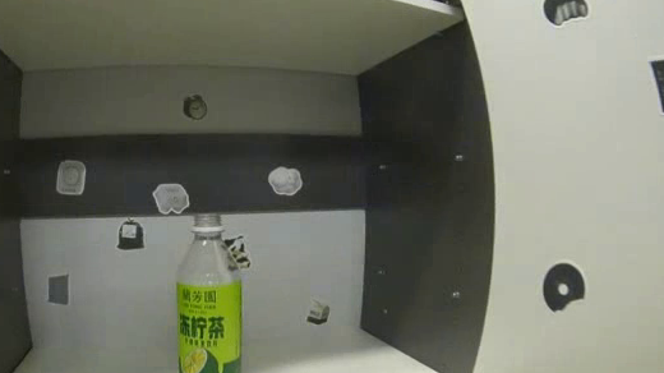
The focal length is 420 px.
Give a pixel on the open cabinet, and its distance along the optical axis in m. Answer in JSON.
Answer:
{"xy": [199, 15], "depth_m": 0.365}

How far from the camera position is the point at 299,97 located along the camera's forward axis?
0.582 meters

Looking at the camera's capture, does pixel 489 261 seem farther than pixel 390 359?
No

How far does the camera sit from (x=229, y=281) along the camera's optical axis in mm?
328

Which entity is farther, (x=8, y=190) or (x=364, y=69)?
(x=364, y=69)

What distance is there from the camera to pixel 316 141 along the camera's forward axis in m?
0.586

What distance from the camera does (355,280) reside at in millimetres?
604

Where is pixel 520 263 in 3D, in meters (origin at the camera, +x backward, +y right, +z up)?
(-0.329, 0.172, -0.069)

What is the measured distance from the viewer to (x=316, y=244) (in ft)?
1.889

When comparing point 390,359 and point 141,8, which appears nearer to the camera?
point 141,8

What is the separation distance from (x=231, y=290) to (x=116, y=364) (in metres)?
0.223

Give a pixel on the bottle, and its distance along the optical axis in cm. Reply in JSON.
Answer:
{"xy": [210, 316], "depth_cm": 31.6}

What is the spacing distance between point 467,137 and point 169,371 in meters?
0.440

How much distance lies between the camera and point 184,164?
0.500 metres

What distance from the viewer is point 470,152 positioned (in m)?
0.410

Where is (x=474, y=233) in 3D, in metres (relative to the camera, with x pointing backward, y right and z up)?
(-0.402, 0.150, -0.049)

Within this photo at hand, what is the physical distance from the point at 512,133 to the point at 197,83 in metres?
0.399

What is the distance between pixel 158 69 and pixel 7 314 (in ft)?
1.337

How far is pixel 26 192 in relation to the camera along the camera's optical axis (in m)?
0.403
